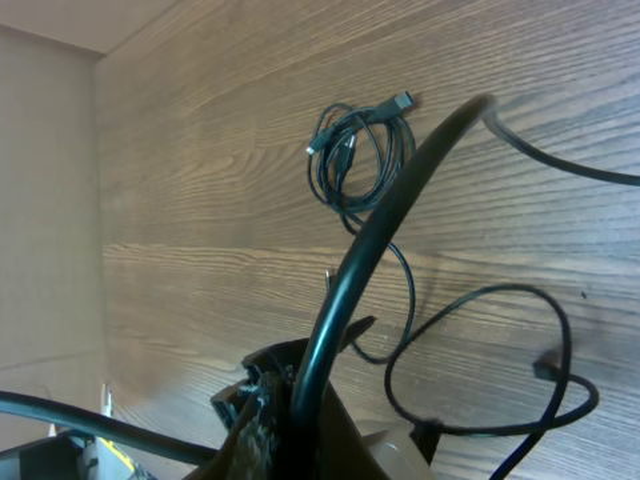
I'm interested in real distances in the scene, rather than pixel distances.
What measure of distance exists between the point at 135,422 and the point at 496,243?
2.528ft

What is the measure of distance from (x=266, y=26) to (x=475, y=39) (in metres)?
0.270

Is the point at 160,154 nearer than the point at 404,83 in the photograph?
No

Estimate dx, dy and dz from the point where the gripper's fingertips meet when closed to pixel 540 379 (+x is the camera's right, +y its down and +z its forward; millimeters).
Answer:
(169, 70, 233)

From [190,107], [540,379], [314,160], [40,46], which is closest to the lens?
[540,379]

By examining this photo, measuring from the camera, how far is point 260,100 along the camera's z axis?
52.8 centimetres

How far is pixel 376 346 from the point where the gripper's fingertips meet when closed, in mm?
347

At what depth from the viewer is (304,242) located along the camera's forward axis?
48.8cm

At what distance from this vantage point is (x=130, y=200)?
0.787 m

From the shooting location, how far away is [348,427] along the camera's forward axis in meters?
0.069

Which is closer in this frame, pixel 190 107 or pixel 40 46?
pixel 190 107

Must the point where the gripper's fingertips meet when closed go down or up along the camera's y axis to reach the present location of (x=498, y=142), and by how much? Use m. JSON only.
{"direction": "up", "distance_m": 0.111}

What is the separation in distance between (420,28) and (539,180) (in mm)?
170

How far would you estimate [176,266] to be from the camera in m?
0.685

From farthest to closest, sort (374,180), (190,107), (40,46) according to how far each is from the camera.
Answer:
1. (40,46)
2. (190,107)
3. (374,180)

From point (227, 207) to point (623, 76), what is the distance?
44.5cm

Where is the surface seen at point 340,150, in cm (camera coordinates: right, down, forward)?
(2.1, -9.1, 43.9)

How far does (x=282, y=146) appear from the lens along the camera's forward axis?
50.6 cm

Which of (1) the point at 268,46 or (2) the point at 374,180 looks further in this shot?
(1) the point at 268,46

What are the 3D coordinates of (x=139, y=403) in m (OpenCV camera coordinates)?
(-0.341, 0.308, 0.803)

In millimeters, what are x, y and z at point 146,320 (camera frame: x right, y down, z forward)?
(-314, 146, 769)

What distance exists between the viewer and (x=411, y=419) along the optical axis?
406 millimetres

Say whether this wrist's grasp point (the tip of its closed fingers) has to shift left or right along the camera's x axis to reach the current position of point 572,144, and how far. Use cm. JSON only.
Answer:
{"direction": "right", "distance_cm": 18.0}

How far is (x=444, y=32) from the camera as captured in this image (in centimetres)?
36.5

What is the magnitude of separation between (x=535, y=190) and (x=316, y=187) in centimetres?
22.2

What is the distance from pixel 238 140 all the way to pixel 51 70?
1.689 ft

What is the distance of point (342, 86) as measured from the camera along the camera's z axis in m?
0.441
